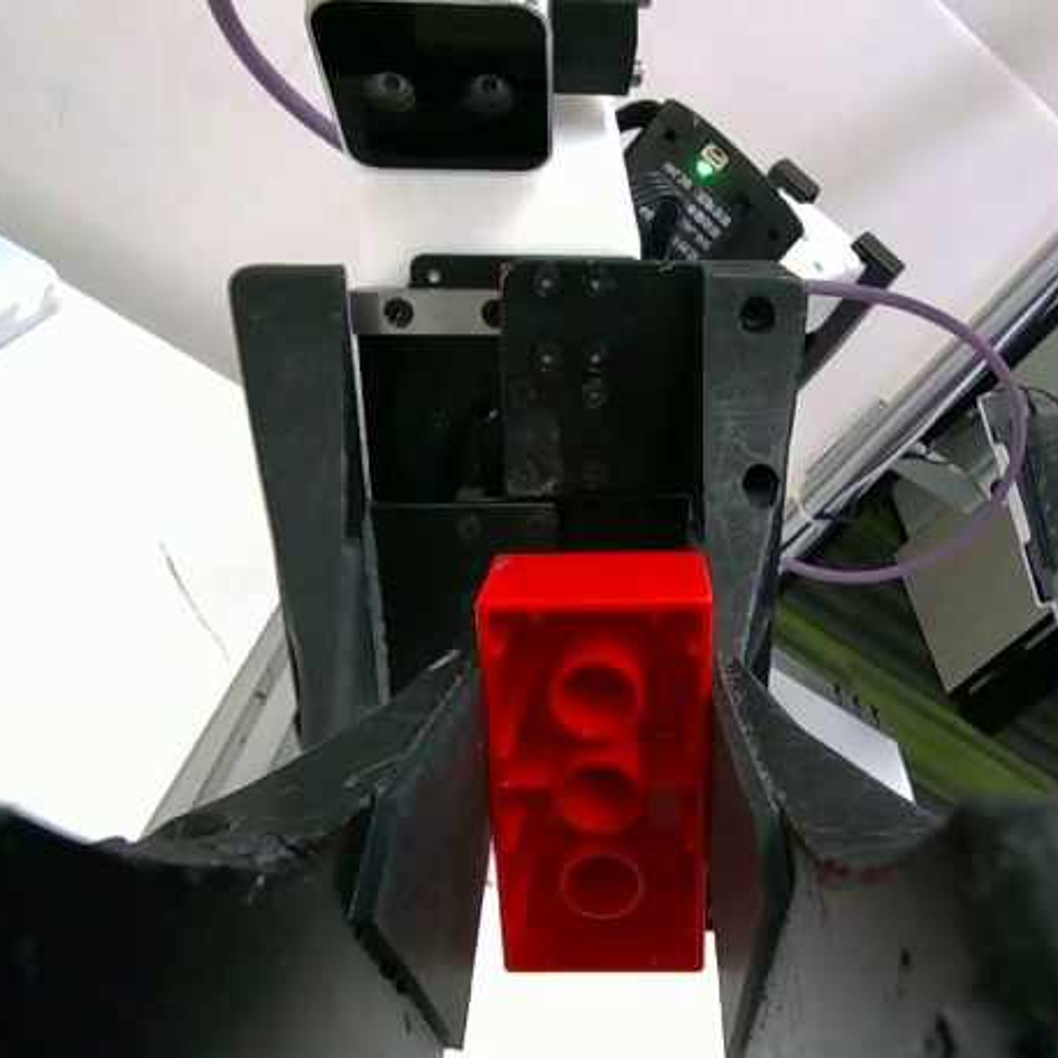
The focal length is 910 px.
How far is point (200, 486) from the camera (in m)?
0.657
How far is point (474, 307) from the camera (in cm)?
19.2
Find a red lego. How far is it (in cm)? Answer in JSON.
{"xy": [595, 639], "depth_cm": 12.5}
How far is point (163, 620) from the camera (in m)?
0.560
